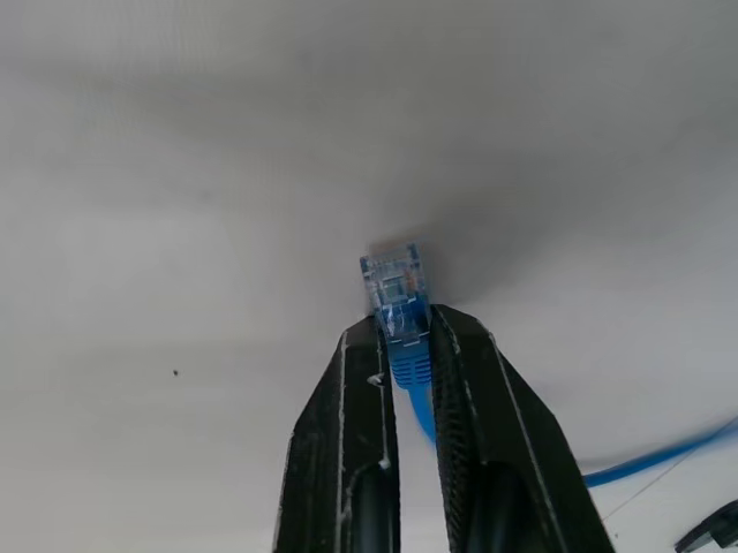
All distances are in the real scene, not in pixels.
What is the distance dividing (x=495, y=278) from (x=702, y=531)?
260mm

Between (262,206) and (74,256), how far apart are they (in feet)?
0.120

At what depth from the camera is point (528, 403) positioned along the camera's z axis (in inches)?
2.67

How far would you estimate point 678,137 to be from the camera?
0.086 metres

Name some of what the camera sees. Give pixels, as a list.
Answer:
- blue cable [405,358]

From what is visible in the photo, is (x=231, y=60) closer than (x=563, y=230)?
Yes

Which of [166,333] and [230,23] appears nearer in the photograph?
[230,23]

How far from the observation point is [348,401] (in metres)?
0.067

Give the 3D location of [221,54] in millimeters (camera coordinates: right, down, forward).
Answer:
(-21, -33, 68)

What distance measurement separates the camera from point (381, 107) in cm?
7.5

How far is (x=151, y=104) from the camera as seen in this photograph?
0.070 metres

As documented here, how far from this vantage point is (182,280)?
9.0 centimetres

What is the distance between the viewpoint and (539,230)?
0.095m

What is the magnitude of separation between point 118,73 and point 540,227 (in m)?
0.081

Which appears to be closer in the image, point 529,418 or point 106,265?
point 529,418

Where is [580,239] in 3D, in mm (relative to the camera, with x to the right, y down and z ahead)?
(47, -8, 98)

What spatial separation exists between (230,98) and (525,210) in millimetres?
59

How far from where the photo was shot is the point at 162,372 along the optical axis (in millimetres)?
104
